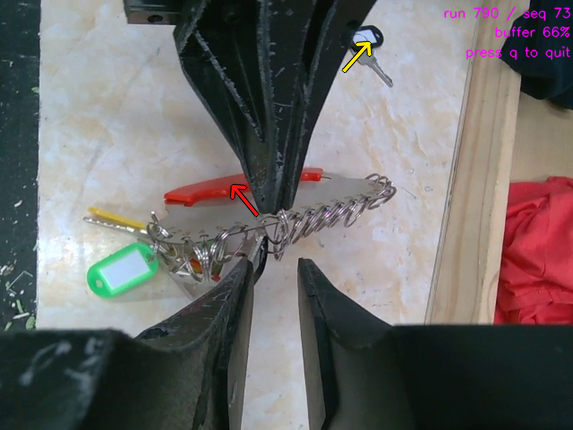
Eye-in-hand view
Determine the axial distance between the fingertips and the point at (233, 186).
67 millimeters

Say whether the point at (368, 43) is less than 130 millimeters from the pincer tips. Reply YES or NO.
NO

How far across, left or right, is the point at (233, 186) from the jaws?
27 millimeters left

